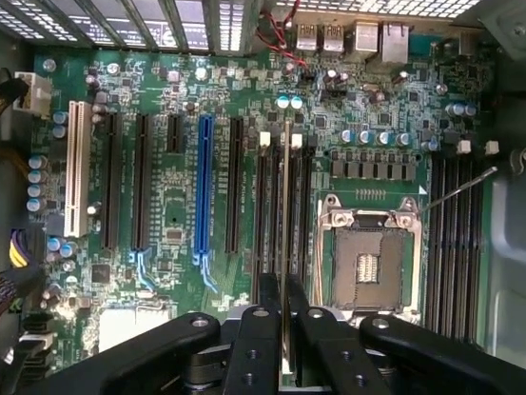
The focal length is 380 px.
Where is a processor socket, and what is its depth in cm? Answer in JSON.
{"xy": [366, 258], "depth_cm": 26.1}
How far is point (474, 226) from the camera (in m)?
0.263
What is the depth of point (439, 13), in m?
0.222
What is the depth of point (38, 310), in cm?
24.7
